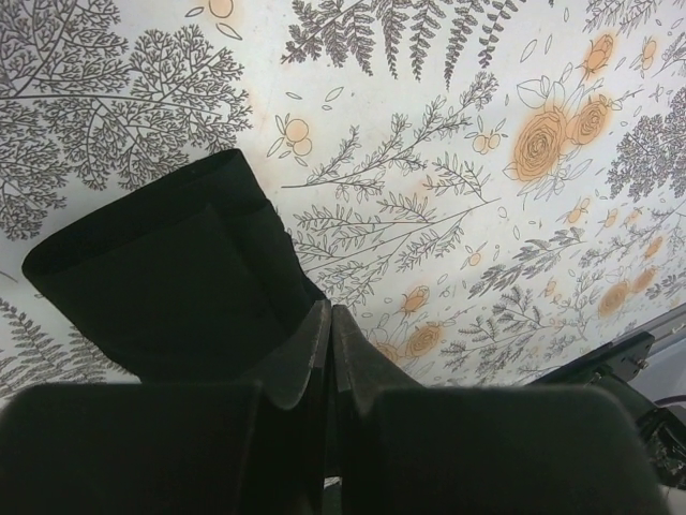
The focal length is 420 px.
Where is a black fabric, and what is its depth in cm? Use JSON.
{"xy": [182, 279], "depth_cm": 16.7}
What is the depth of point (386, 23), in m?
0.17
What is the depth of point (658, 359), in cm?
52.0
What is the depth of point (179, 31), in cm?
14.2
